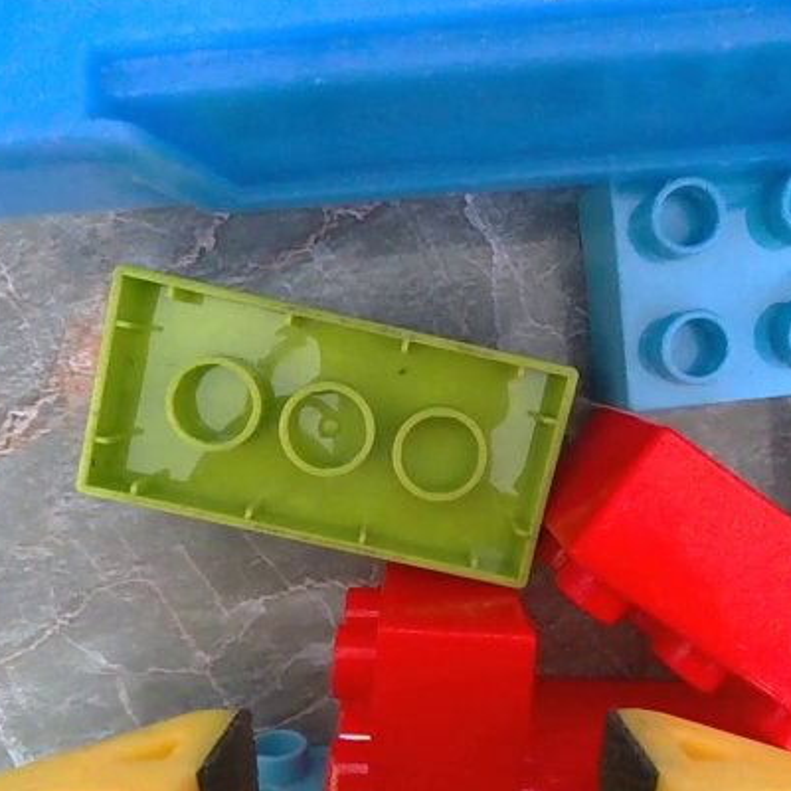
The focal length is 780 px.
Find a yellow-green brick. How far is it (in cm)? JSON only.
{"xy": [329, 422], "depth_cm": 10.8}
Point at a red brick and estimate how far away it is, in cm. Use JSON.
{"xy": [428, 669], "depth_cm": 9.3}
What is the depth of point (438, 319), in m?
0.117
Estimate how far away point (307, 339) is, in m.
0.106
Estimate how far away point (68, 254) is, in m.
0.115
